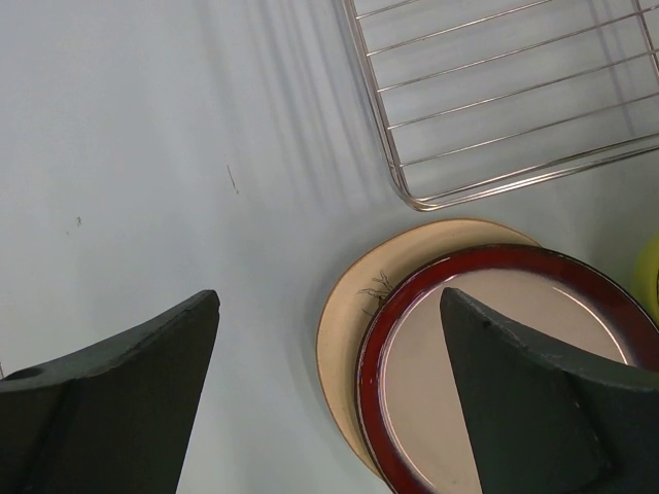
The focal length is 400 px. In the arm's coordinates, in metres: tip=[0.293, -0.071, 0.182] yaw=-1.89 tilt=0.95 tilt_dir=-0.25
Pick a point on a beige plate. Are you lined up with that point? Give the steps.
Beige plate: at (365, 285)
Spot straight below the gripper: (350, 287)
Offset right in the image ≈ 0.011 m
Offset up in the image ≈ 0.002 m
Image right, in the arm's axes = (cos(yaw), sin(yaw)) = (cos(-1.89), sin(-1.89)) = (-0.314, -0.949)
Image up, in the arm's axes = (-sin(yaw), cos(yaw)) = (0.949, -0.314)
Move = offset right * image right + offset up * image up = 0.011 * (-0.314, -0.949) + 0.002 * (0.949, -0.314) = (-0.002, -0.011) m
Target = tip + move = (0.293, -0.071) + (-0.002, -0.011) = (0.291, -0.082) m
Distance to move = sqrt((-0.002)^2 + (-0.011)^2) = 0.011 m
Lined up (within 0.02 m)? 0.011 < 0.02, so yes
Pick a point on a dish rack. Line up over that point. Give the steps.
Dish rack: at (497, 97)
Spot straight below the gripper: (350, 287)
Offset right in the image ≈ 0.116 m
Offset up in the image ≈ 0.147 m
Image right, in the arm's axes = (cos(yaw), sin(yaw)) = (cos(-1.89), sin(-1.89)) = (-0.314, -0.949)
Image up, in the arm's axes = (-sin(yaw), cos(yaw)) = (0.949, -0.314)
Move = offset right * image right + offset up * image up = 0.116 * (-0.314, -0.949) + 0.147 * (0.949, -0.314) = (0.103, -0.156) m
Target = tip + move = (0.293, -0.071) + (0.103, -0.156) = (0.396, -0.227) m
Distance to move = sqrt(0.103^2 + (-0.156)^2) = 0.187 m
Lined up before the move (within 0.02 m)? 0.187 >= 0.02, so no
